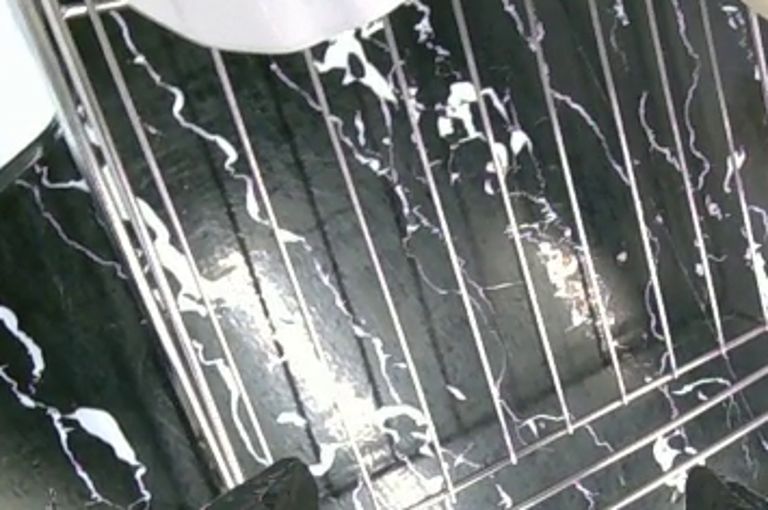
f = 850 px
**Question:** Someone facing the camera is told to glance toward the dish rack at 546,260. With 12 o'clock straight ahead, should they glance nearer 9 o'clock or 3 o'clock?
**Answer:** 9 o'clock

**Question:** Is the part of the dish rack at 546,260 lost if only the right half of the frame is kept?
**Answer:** no

